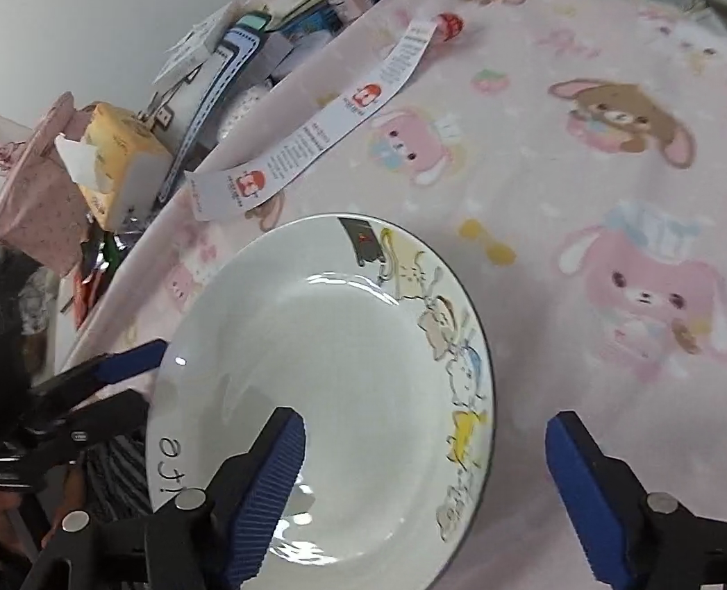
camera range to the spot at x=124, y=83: 1.511 meters
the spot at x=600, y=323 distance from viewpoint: 0.153 meters
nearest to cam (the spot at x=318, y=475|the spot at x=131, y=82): The spot at x=318, y=475
